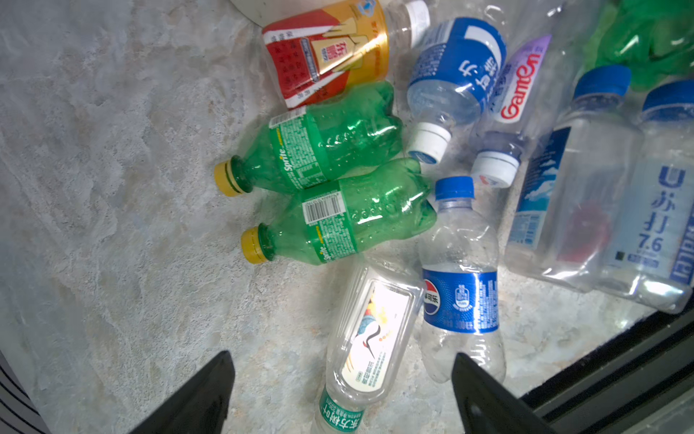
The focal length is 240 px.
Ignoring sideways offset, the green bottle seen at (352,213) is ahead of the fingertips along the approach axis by 104 mm.
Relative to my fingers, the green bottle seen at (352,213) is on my right.
